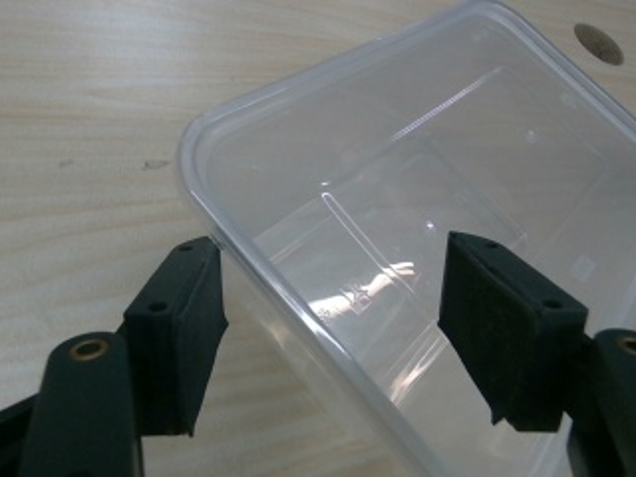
Prompt: Give the depth of the spot at (551, 195) relative to the camera. [inches]
Response: About 9.3 inches.

Prompt: Which is the closer of the two, the spot at (167, 326) or the spot at (159, 46)?
Response: The spot at (167, 326).

Prompt: Estimate depth: the spot at (549, 324). [inches]
Response: About 2.7 inches.

Prompt: Distance of the spot at (324, 211) from the lens, in inches?
Response: About 7.5 inches.

Prompt: How far into the scene is the spot at (98, 18), counting from the camera, in inches?
Response: About 7.9 inches.

Prompt: Camera-to-spot at (219, 24) range, in inches?
Response: About 8.9 inches.

